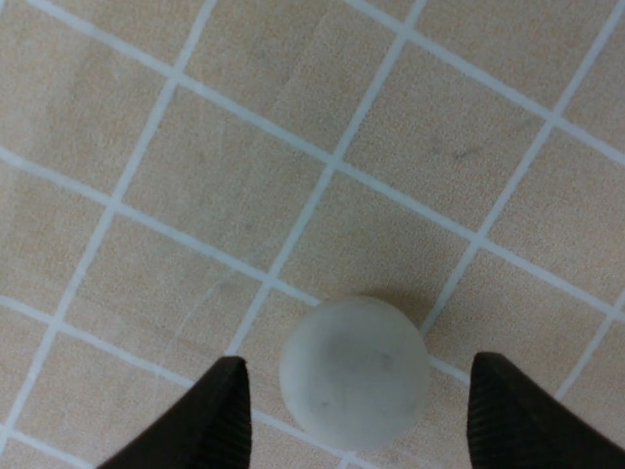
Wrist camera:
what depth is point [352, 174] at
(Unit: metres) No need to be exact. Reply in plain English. The z-distance from the camera to point [352, 174] is 0.17 metres.
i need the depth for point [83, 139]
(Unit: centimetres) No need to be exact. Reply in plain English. Along the camera's viewing axis, point [83, 139] is 16 centimetres out.
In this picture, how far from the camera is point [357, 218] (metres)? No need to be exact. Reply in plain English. The estimated depth of point [357, 218] from the camera is 0.17 metres.
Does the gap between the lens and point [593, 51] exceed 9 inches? Nope.
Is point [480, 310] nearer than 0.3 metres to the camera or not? Yep.
